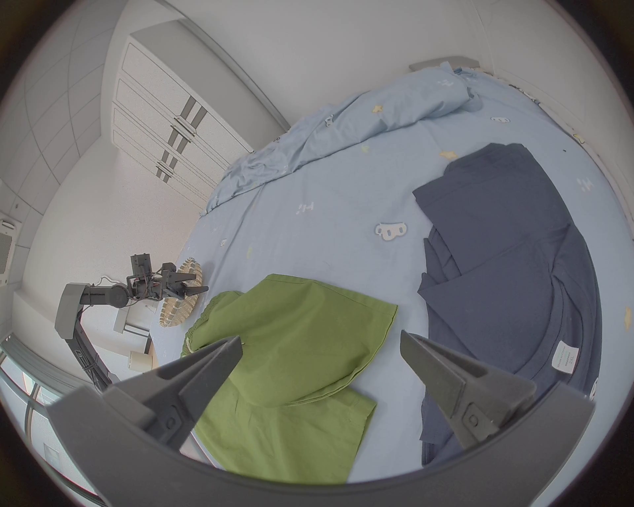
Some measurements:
From this vantage point, how far off is the surface at (x=290, y=209), in inches? Leave out the unit.
17.7
depth from camera for the surface at (x=372, y=353)
Answer in inches. Leave out the unit.
7.1
How far is the surface at (x=369, y=373) from me, looking through this camera, in inches? Leave out the unit.
7.0
the depth at the surface at (x=225, y=148), in inches? Leave out the unit.
45.6
The surface at (x=332, y=141) vs the surface at (x=459, y=302): is the first one nearer the camera?
no
Please verify whether the lens is less than 6 inches from the surface at (x=403, y=122).
no
